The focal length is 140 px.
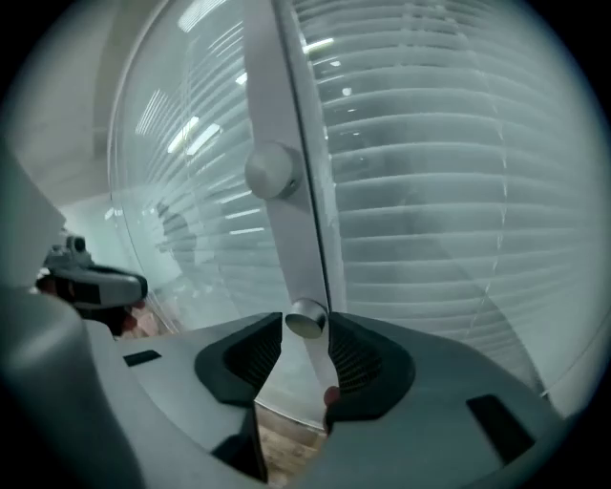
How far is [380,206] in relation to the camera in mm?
97

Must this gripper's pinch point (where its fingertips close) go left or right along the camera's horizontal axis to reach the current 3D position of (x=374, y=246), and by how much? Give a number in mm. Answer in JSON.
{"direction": "right", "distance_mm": 63}

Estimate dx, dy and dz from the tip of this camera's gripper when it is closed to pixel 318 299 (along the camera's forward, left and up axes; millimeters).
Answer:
(2, -18, 8)

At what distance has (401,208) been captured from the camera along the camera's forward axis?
0.09 m

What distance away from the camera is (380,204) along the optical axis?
97 millimetres

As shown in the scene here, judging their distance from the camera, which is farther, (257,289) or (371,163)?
(257,289)

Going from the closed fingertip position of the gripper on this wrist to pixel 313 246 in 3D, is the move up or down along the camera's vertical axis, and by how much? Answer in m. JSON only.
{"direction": "up", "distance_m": 0.050}

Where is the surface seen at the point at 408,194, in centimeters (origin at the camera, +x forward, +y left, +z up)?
(8.6, -7.4, 3.4)

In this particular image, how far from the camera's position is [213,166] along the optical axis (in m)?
0.15

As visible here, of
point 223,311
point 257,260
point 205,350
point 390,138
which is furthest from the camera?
point 223,311

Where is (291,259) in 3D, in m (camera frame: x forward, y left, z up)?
(0.106, 0.009, -0.013)

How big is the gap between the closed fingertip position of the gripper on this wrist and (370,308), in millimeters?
77

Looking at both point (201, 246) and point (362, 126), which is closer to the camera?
point (362, 126)

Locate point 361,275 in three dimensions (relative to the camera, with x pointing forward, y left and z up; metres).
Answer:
(0.120, -0.050, -0.030)

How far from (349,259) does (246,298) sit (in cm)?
17.3

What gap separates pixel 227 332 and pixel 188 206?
0.23 metres

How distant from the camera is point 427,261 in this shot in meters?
0.10

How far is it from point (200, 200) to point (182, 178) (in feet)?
0.21

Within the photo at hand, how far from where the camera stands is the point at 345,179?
3.95 inches

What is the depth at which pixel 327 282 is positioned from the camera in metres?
0.10

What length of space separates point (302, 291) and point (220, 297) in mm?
221

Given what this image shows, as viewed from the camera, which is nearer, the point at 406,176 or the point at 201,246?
the point at 406,176

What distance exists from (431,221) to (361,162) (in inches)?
2.64

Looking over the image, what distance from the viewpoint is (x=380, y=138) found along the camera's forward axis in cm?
8.0

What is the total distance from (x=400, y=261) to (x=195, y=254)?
0.31 meters

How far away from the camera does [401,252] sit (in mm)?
101

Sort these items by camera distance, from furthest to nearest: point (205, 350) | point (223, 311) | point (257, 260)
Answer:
point (223, 311)
point (257, 260)
point (205, 350)
